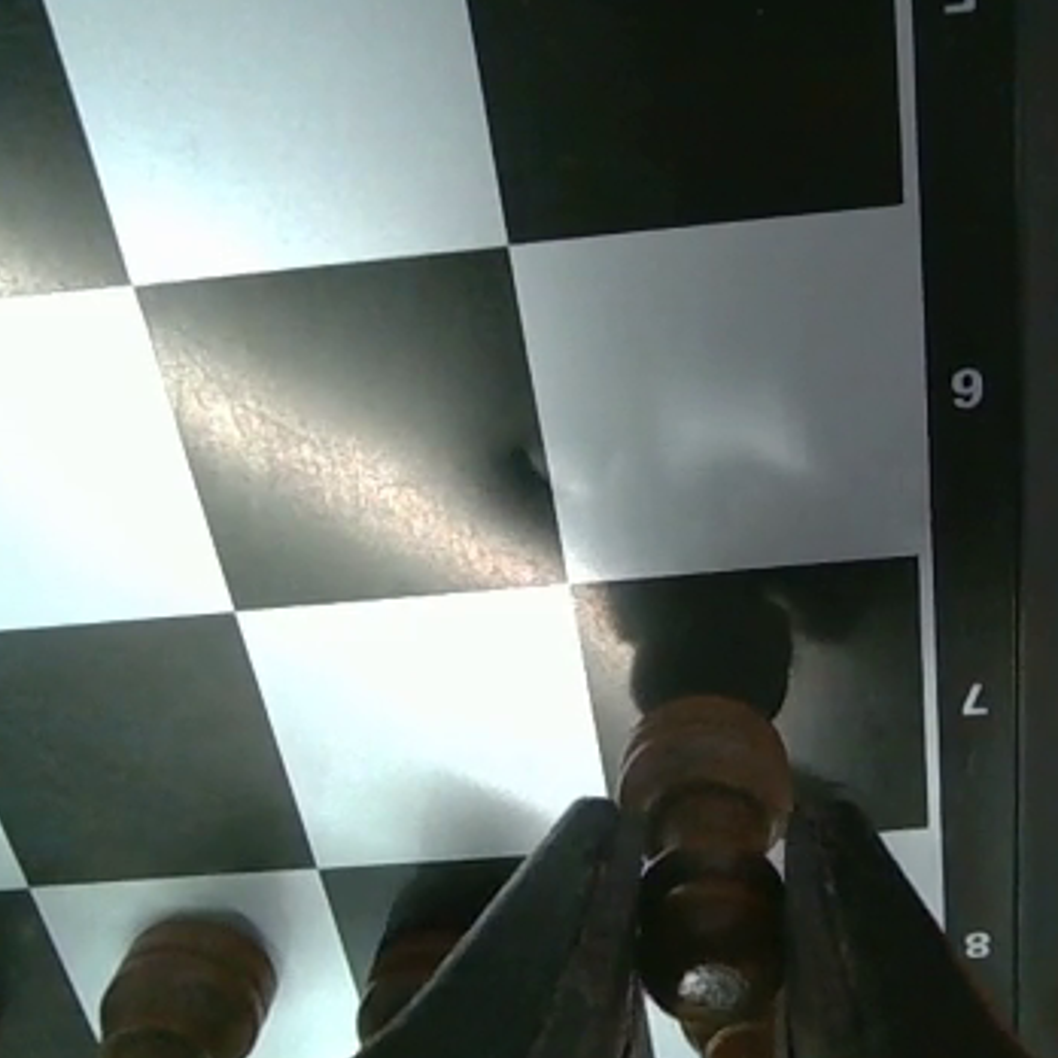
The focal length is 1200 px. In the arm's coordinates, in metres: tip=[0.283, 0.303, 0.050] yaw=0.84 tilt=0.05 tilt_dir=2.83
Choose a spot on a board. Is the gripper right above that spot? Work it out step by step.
Board: at (387, 211)
Where the gripper would land: (723, 867)
Error right in the picture ~ -0.028 m
Error up in the picture ~ 0.049 m
Picture right, in the arm's axes = (cos(yaw), sin(yaw)) = (cos(0.84), sin(0.84)) = (0.667, 0.745)
Picture up, in the arm's axes = (-sin(yaw), cos(yaw)) = (-0.745, 0.667)
Move = error right * picture right + error up * picture up = -0.028 * (0.667, 0.745) + 0.049 * (-0.745, 0.667) = (-0.055, 0.012) m
New position = tip + move = (0.283, 0.303) + (-0.055, 0.012) = (0.228, 0.315) m
Length of the move = sqrt((-0.055)**2 + 0.012**2) = 0.056 m
Lined up (within 0.02 m)? 0.056 >= 0.02, so no
